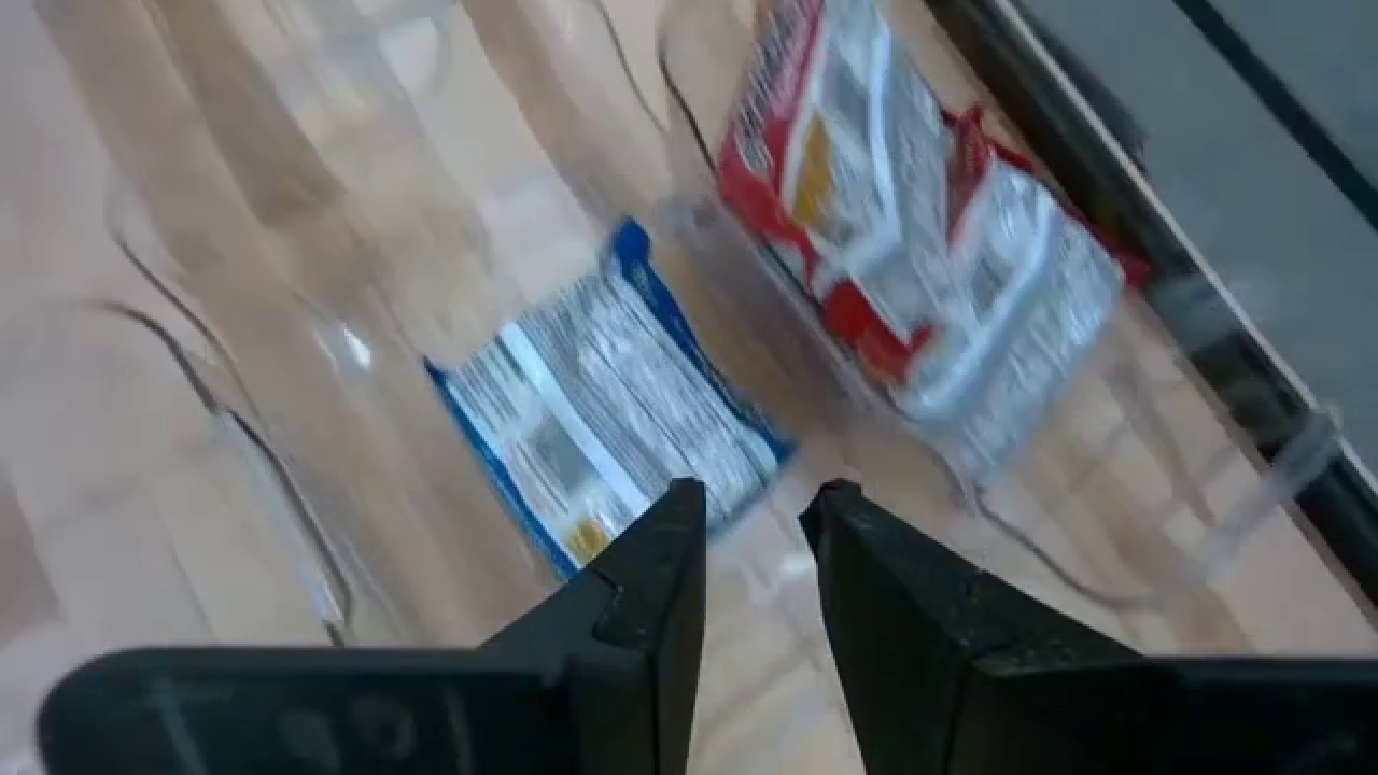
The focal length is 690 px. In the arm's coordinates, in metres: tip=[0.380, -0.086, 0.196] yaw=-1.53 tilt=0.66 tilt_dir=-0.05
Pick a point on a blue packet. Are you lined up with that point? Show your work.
Blue packet: pixel (610, 423)
Where the gripper would land if lowered straight down: (694, 570)
Gap right in the image ≈ -0.035 m
Gap up in the image ≈ 0.053 m
Image right, in the arm's axes = (cos(yaw), sin(yaw)) = (cos(-1.53), sin(-1.53)) = (0.041, -0.999)
Image up, in the arm's axes = (-sin(yaw), cos(yaw)) = (0.999, 0.041)
Move = gap right × image right + gap up × image up = -0.035 × (0.041, -0.999) + 0.053 × (0.999, 0.041) = (0.052, 0.037) m
New position = tip + move = (0.380, -0.086) + (0.052, 0.037) = (0.432, -0.049) m
Length of the move = √(0.052² + 0.037²) = 0.064 m
Lined up (within 0.02 m)? 0.064 ≥ 0.02, so no
